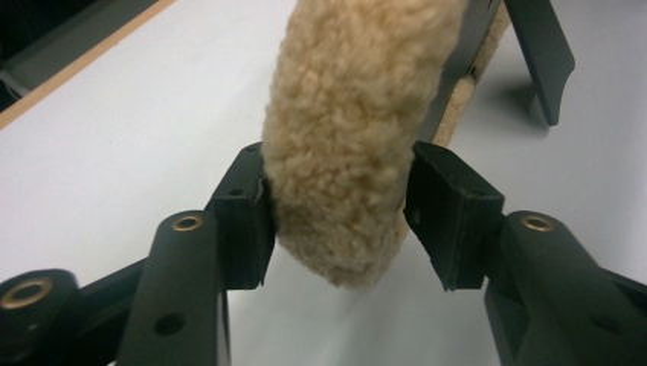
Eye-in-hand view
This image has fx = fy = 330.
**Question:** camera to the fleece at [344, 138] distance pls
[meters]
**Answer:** 0.077 meters.

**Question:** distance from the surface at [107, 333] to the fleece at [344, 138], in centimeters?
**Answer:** 6.2 centimeters.

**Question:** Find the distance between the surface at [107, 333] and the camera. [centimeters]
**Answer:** 6.3 centimeters.

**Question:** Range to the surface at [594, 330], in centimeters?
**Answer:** 4.9 centimeters.

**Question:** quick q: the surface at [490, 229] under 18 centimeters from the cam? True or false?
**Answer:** True.

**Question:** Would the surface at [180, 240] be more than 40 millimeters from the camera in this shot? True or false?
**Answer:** True.

